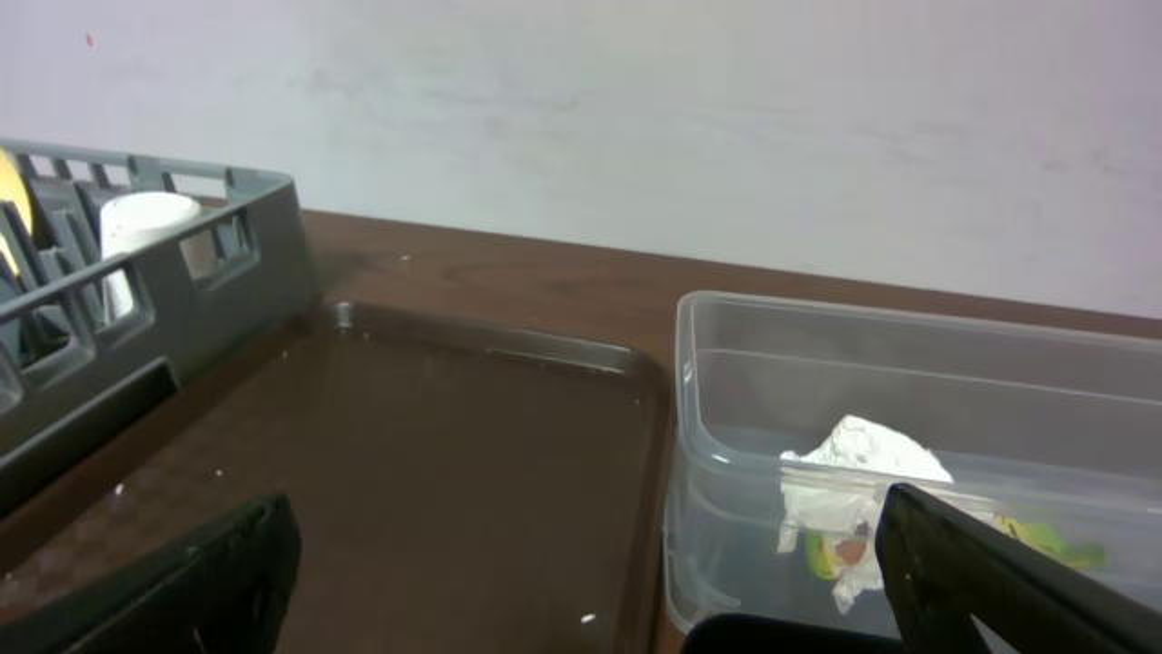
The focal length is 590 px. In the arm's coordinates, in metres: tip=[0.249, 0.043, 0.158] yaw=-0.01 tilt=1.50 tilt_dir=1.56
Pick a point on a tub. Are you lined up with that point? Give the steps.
Tub: at (728, 418)
Going straight down, the gripper lands: below the picture
Offset right in the picture ≈ 0.091 m
Offset up in the picture ≈ 0.209 m
Picture right, in the arm's axes = (cos(yaw), sin(yaw)) = (cos(-0.01), sin(-0.01)) = (1.000, -0.010)
Picture up, in the arm's axes = (-sin(yaw), cos(yaw)) = (0.010, 1.000)
Move = offset right · picture right + offset up · picture up = 0.091 · (1.000, -0.010) + 0.209 · (0.010, 1.000) = (0.093, 0.208) m
Goal = tip + move = (0.249, 0.043) + (0.093, 0.208) = (0.342, 0.251) m
Distance to move = √(0.093² + 0.208²) = 0.228 m
Lined up (within 0.02 m)? 0.228 ≥ 0.02, so no
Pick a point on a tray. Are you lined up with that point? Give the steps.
Tray: at (418, 453)
Going straight down, the gripper lands: below the picture
Offset right in the picture ≈ -0.089 m
Offset up in the picture ≈ 0.198 m
Picture right, in the arm's axes = (cos(yaw), sin(yaw)) = (cos(-0.01), sin(-0.01)) = (1.000, -0.010)
Picture up, in the arm's axes = (-sin(yaw), cos(yaw)) = (0.010, 1.000)
Move = offset right · picture right + offset up · picture up = -0.089 · (1.000, -0.010) + 0.198 · (0.010, 1.000) = (-0.087, 0.199) m
Goal = tip + move = (0.249, 0.043) + (-0.087, 0.199) = (0.162, 0.242) m
Distance to move = √((-0.087)² + 0.199²) = 0.217 m
Lined up (within 0.02 m)? 0.217 ≥ 0.02, so no
